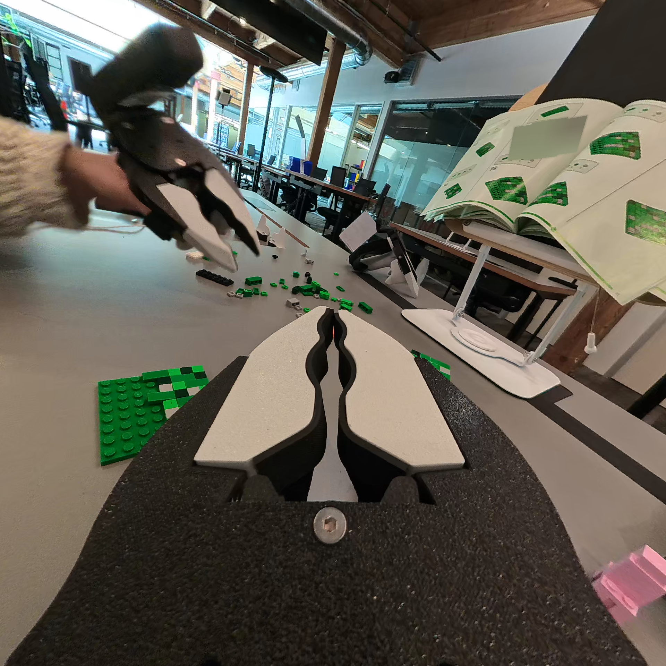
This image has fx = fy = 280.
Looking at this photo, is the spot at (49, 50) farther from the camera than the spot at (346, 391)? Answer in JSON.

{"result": true}

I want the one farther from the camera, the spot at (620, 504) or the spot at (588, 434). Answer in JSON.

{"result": "spot at (588, 434)"}

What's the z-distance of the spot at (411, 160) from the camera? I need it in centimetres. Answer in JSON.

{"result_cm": 492.1}

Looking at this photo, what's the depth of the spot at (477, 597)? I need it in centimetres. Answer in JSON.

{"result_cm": 4.2}

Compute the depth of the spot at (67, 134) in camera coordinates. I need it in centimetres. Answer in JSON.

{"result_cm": 25.9}

